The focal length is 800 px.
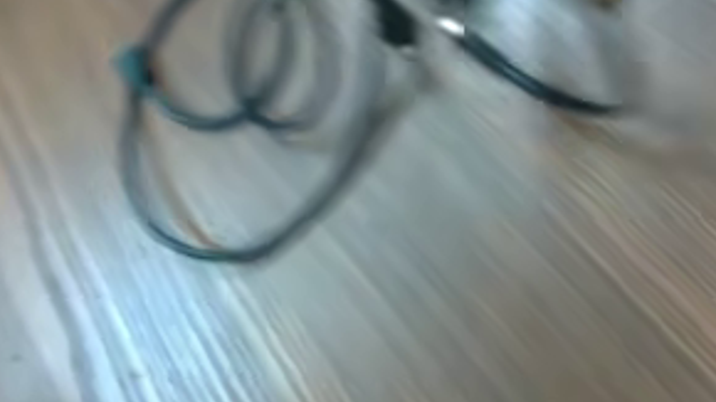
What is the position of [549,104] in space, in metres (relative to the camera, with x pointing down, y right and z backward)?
(-0.041, 0.081, -0.348)

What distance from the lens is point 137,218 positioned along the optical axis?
0.441 m

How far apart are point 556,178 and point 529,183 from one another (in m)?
0.011

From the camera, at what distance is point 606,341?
0.322m

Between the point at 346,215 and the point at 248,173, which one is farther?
the point at 248,173

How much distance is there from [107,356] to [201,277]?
0.246ft

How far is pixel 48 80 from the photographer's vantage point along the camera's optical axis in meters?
0.493

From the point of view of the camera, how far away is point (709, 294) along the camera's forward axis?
0.309 m

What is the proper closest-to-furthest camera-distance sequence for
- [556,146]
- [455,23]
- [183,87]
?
[556,146], [455,23], [183,87]

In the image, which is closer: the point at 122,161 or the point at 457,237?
the point at 457,237

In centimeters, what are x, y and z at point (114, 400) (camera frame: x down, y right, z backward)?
(10.8, -13.2, -42.5)

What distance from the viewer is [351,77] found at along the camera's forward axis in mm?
394

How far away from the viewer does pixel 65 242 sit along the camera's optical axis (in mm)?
463

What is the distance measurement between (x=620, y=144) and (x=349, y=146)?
0.407 ft

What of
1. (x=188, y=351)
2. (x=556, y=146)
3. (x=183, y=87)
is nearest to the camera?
(x=556, y=146)

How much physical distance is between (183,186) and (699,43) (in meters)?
0.257

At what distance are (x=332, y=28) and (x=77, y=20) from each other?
0.185 metres

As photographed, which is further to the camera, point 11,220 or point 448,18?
point 11,220

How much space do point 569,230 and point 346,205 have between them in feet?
0.339

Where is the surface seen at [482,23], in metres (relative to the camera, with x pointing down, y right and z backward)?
(-0.081, 0.056, -0.368)

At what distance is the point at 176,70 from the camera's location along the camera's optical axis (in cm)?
44.6

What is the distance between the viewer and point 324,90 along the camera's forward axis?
1.310 ft

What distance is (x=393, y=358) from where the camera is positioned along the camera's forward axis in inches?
14.15
